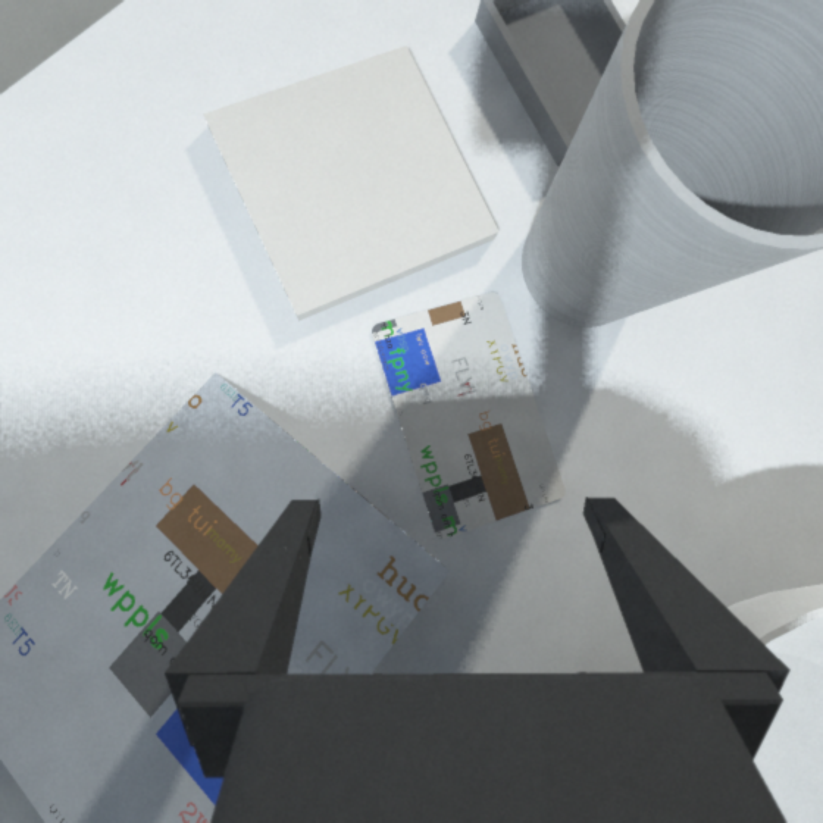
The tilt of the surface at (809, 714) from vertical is 90°.
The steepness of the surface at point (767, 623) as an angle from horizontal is 90°.
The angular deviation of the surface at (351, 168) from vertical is 90°.
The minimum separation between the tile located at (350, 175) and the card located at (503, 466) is 1.3 centimeters.
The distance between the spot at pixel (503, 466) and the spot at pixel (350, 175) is 12.7 centimeters.
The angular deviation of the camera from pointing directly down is 10°.
